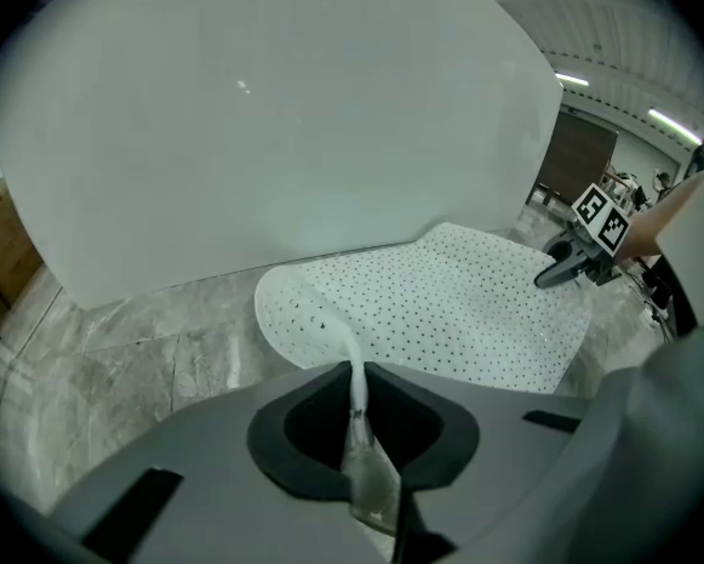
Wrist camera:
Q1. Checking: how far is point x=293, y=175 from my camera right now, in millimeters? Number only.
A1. 226

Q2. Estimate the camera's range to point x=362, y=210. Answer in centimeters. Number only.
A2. 30.9

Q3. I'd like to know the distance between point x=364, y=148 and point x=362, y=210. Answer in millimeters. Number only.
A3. 105

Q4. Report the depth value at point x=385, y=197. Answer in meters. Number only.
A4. 0.304

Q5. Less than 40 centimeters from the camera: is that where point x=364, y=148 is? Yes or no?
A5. yes

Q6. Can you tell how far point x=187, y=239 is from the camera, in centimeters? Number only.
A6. 22.2

